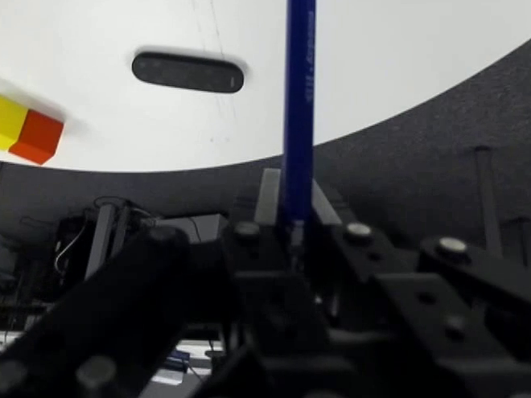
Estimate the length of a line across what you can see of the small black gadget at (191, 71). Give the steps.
Real span ≈ 11.8 cm
Endpoints: (131, 65), (244, 78)
Span in pixels = √((244 − 131)² + (78 − 65)²) = 114 px
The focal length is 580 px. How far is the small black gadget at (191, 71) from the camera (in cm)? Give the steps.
Distance from the camera = focal length × real span / span in pixels = 580 × 11.8 / 114 = 60.0 cm
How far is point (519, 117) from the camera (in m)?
1.84
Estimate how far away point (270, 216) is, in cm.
13.9
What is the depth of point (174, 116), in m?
0.70
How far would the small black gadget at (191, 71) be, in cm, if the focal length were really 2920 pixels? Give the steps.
Distance from the camera = focal length × real span / span in pixels = 2920 × 11.8 / 114 = 302.2 cm
